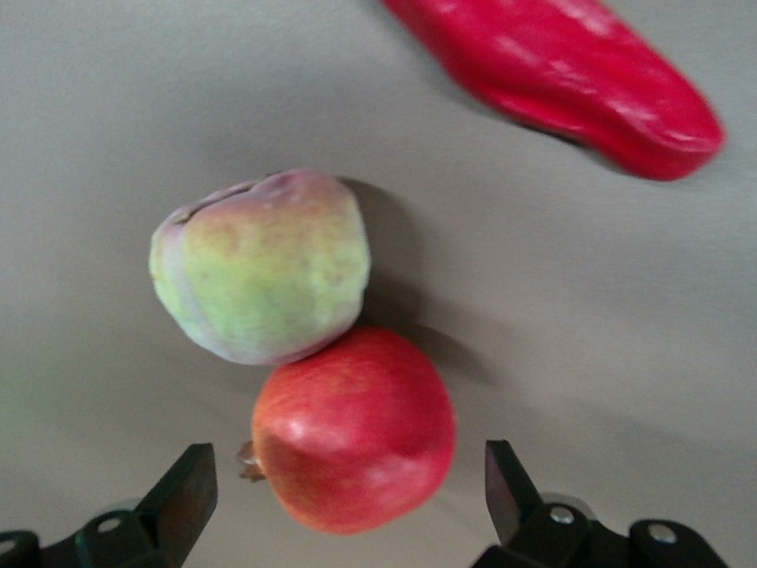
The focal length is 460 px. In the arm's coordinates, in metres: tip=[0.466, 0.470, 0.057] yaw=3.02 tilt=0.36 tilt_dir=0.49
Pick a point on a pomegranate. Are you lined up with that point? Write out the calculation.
Pomegranate: at (353, 444)
Where the gripper would land: (351, 452)
Error right in the image ≈ 0.004 m
Error up in the image ≈ 0.010 m
Image right, in the arm's axes = (cos(yaw), sin(yaw)) = (cos(3.02), sin(3.02)) = (-0.993, 0.121)
Image up, in the arm's axes = (-sin(yaw), cos(yaw)) = (-0.121, -0.993)
Move = error right × image right + error up × image up = 0.004 × (-0.993, 0.121) + 0.010 × (-0.121, -0.993) = (-0.005, -0.009) m
Goal = tip + move = (0.466, 0.470) + (-0.005, -0.009) = (0.461, 0.461) m
Length of the move = √((-0.005)² + (-0.009)²) = 0.010 m
Lined up (within 0.02 m)? 0.010 < 0.02, so yes
